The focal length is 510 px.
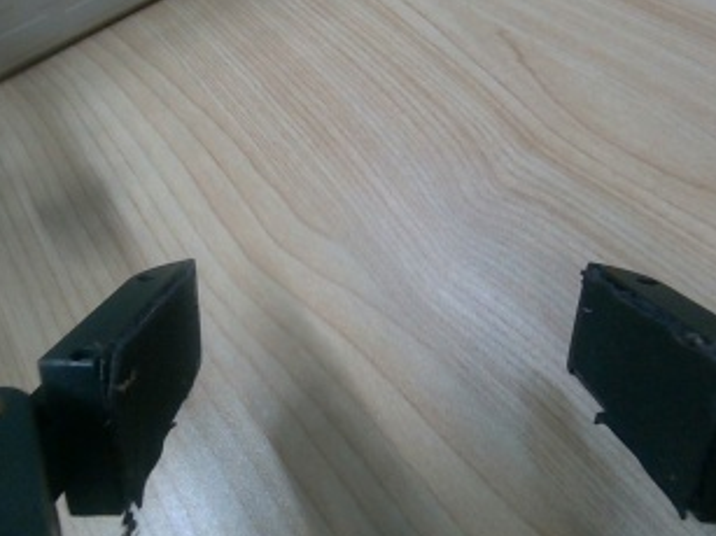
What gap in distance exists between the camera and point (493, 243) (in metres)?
0.136

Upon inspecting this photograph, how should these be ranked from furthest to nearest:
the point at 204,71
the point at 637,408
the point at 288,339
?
the point at 204,71 > the point at 288,339 > the point at 637,408

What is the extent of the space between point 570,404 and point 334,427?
0.173 ft

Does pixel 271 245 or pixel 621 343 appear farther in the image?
pixel 271 245

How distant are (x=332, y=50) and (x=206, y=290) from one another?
0.337 ft

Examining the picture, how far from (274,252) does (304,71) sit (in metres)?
0.077

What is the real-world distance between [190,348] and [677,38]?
0.178 metres

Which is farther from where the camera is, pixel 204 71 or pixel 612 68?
pixel 204 71

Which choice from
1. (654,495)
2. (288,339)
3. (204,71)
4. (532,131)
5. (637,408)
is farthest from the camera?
(204,71)

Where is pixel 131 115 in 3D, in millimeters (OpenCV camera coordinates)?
(-82, -56, 180)

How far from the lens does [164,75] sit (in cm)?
18.9

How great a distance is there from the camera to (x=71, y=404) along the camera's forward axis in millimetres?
61

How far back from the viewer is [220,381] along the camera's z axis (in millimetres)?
126

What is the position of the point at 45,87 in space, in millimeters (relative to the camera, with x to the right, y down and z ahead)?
(-124, -72, 195)

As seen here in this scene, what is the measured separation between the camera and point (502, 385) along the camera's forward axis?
0.386 feet

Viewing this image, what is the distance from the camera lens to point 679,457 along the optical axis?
0.235 feet

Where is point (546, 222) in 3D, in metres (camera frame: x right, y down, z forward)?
(0.050, -0.012, 0.138)

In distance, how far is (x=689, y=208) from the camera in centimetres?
13.5

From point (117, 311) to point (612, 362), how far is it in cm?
7.8

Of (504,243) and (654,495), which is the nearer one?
(654,495)

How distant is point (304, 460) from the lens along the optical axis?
0.374 ft

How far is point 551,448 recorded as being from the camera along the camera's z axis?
0.110m
